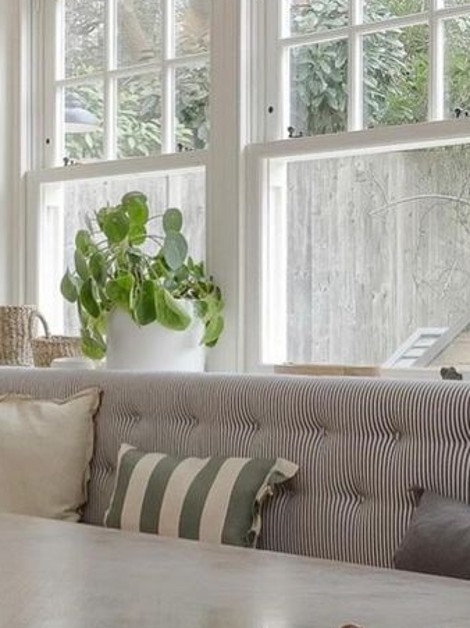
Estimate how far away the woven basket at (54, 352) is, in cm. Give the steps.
Opposite edges: (32, 352), (81, 346)
True size ≈ 15.7 cm
Size in pixels = sqrt((81 - 32)^2 + (352 - 346)^2) = 49 px
Focal length ≈ 1570 px
Depth = focal length * true size / size in pixels = 1570 * 15.7 / 49 = 503.0 cm
